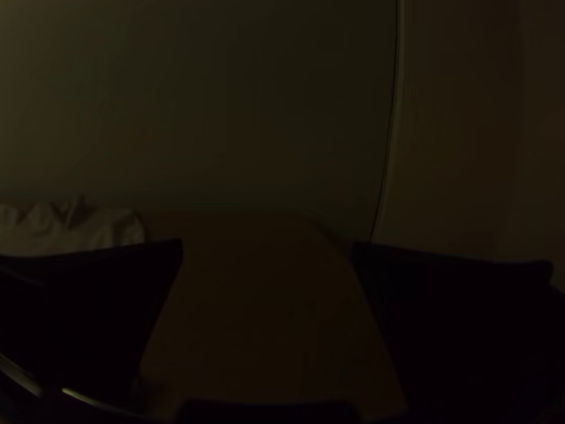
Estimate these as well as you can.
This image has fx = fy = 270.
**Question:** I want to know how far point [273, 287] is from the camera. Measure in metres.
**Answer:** It's 0.334 metres away.

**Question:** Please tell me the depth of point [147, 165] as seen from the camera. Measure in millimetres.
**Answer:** Estimated at 514 millimetres.

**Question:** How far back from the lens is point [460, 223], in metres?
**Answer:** Depth: 0.524 metres.

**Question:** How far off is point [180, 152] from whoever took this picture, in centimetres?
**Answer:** Depth: 52.8 centimetres.

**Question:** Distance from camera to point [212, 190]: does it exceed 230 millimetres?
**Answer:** Yes.

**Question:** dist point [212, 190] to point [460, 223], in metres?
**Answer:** That's roughly 0.571 metres.

